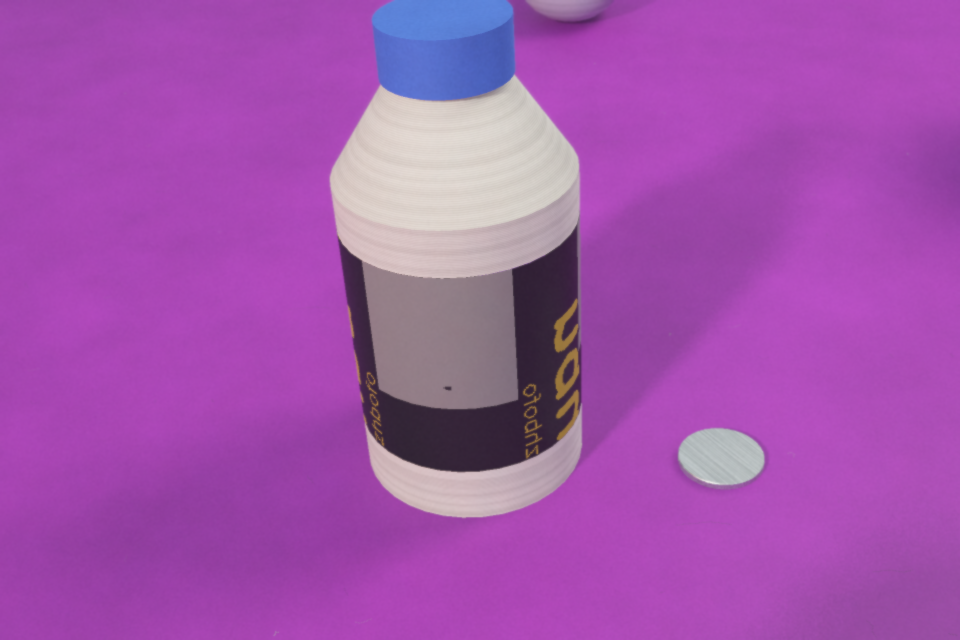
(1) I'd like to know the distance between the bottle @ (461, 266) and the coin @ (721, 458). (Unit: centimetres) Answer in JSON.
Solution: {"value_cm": 9.6}
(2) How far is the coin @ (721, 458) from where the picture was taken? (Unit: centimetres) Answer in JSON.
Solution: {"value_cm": 29.9}
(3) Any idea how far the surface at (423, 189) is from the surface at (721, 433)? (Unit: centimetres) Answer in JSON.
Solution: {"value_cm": 11.4}
